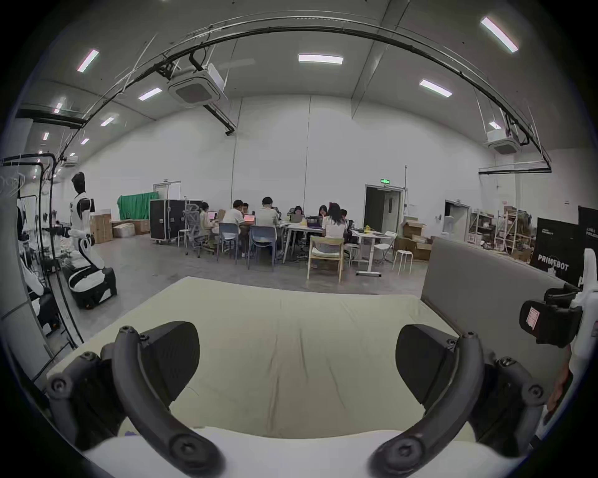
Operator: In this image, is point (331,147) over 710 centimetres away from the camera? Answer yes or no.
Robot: no
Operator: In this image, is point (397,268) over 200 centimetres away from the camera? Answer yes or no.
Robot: yes
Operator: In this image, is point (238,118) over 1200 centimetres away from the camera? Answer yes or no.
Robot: no
